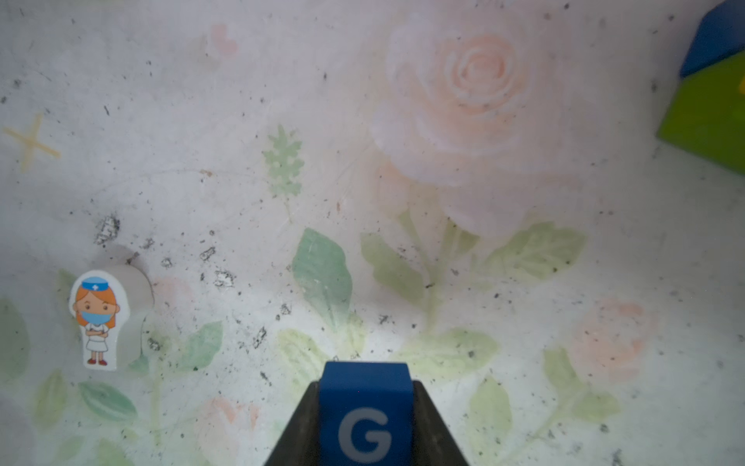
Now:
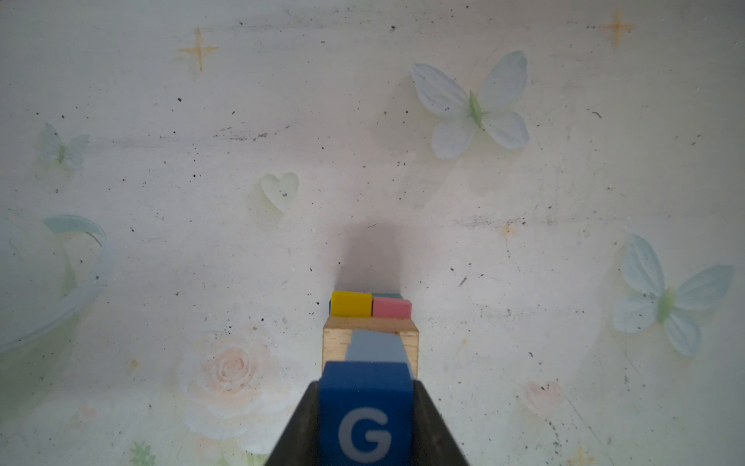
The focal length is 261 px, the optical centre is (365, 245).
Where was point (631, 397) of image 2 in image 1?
out of view
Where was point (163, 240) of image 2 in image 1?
out of view
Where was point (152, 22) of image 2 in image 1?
out of view
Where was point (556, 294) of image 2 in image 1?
out of view
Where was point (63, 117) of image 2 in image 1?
out of view
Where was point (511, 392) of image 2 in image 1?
out of view
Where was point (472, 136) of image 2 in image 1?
out of view
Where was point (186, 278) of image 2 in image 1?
out of view
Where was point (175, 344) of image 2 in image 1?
out of view
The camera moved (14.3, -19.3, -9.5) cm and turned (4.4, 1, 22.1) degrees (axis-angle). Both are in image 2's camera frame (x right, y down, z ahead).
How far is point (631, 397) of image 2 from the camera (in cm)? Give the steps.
In image 1: out of view, so can't triangulate
Depth by eye ≈ 24.0 cm
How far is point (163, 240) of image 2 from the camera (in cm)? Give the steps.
In image 1: out of view, so can't triangulate
Depth by eye ≈ 23.4 cm
